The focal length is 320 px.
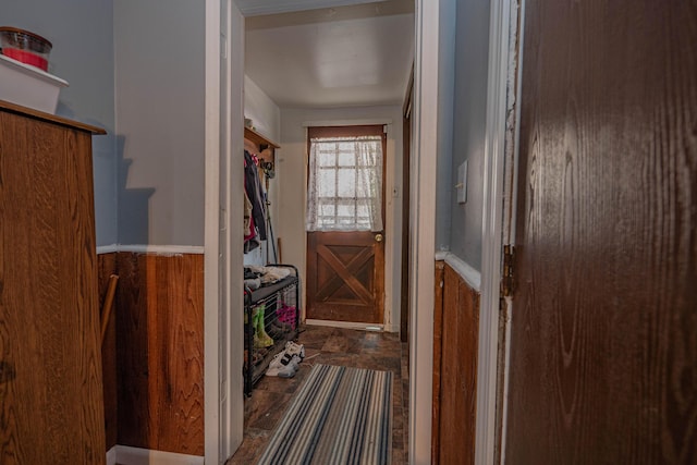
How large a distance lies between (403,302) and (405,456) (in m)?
1.59

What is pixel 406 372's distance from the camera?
94.1 inches

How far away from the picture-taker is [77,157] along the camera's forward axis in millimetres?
975

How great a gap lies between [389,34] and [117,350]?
2402 millimetres

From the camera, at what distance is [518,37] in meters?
0.61

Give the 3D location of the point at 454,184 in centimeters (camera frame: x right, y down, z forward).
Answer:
(40, -18, 118)

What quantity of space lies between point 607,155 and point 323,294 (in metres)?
3.37

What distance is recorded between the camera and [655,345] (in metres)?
0.28

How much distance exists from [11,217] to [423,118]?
1289 millimetres

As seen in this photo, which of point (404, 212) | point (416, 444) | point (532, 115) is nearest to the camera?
point (532, 115)

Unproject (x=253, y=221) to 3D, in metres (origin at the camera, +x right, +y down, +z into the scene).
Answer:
(-0.75, -0.09, 2.48)

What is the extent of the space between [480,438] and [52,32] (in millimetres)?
1924

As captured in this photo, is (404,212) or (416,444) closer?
(416,444)

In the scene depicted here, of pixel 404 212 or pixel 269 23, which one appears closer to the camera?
pixel 269 23

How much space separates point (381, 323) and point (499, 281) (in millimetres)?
2955

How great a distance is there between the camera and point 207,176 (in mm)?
1367

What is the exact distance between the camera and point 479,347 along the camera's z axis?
2.34 feet

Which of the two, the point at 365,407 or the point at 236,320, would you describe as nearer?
the point at 236,320

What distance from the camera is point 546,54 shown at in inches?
19.7

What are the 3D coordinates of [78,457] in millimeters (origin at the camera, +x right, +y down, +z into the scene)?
(-837, 700, 982)

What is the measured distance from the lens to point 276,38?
86.0 inches

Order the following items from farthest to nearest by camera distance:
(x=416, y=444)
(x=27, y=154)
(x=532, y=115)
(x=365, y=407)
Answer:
(x=365, y=407) → (x=416, y=444) → (x=27, y=154) → (x=532, y=115)

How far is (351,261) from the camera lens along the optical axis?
3514 mm
